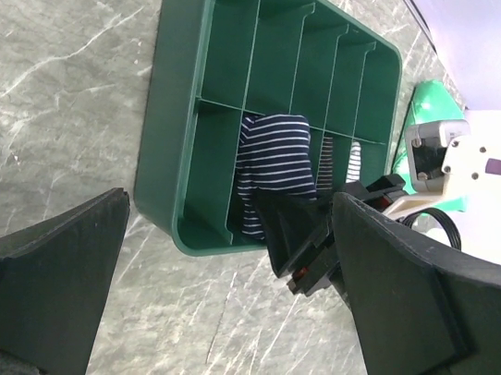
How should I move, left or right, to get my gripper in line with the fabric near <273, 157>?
right

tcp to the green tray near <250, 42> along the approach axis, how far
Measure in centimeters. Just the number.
17.7

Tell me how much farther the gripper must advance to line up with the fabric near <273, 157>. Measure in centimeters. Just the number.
11.3

